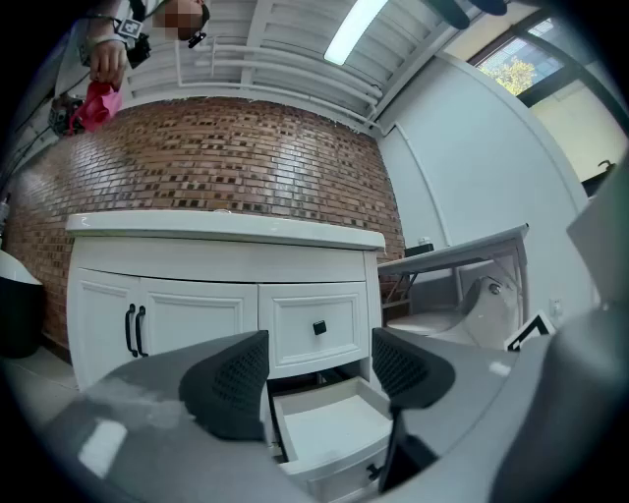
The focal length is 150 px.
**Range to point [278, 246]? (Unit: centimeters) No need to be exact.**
34 cm.

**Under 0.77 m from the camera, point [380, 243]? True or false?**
True.

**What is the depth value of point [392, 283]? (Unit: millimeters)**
1057 mm.

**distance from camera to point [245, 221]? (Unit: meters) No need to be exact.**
0.29 m.

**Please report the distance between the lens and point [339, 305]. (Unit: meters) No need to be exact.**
0.37 m.

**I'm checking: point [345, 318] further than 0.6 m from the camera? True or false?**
False.

